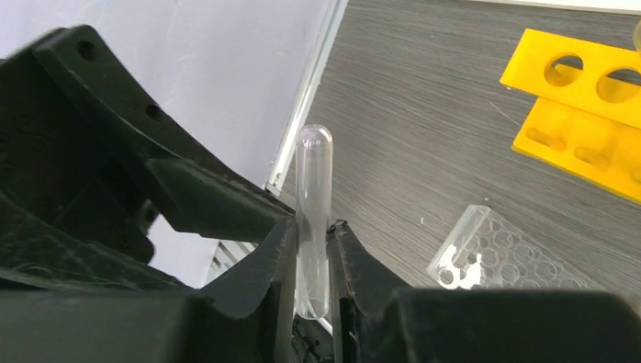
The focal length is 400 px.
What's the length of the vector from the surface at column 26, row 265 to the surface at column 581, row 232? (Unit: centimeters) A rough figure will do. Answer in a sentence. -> The real-world distance between the surface at column 26, row 265 and the surface at column 581, row 232 is approximately 35 cm.
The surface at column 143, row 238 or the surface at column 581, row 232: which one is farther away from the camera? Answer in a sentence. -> Given the surface at column 143, row 238 and the surface at column 581, row 232, the farther one from the lens is the surface at column 581, row 232.
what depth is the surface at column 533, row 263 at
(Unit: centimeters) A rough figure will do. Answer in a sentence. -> In camera coordinates, the surface at column 533, row 263 has a depth of 33 cm.
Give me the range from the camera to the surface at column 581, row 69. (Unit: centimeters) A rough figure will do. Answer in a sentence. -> The depth of the surface at column 581, row 69 is 24 cm.
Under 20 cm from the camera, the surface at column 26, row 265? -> yep
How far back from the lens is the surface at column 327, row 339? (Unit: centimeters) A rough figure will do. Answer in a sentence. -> The depth of the surface at column 327, row 339 is 47 cm.
